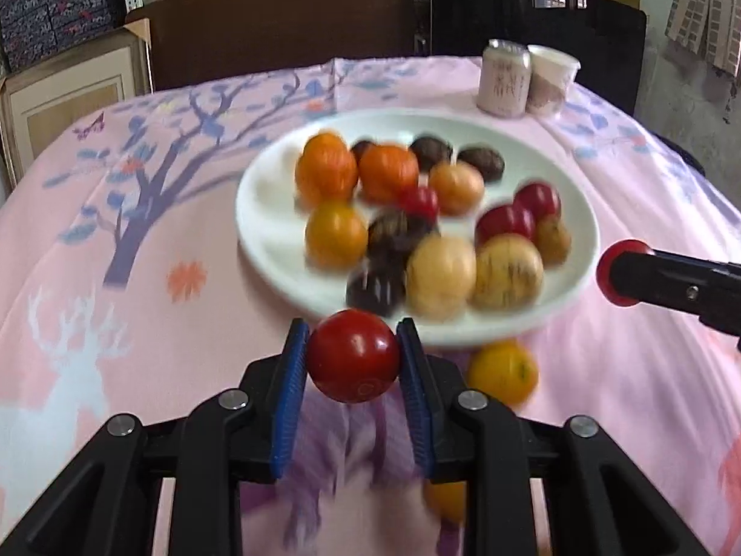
Left/right direction to push the round orange at pixel (324, 168) to the pink cloth at pixel (109, 292): left.
To reach the pink cloth at pixel (109, 292), the white plate at pixel (270, 223) would have to move horizontally in the image, toward the left.
To get the orange fruit at pixel (334, 229) to the position of the white plate at pixel (270, 223), move it in camera terms 1.7 inches to the left, 0.2 inches up and 1.4 inches forward.
The answer for where the pink cloth at pixel (109, 292) is vertically in the image relative to the round orange at pixel (324, 168) is down.
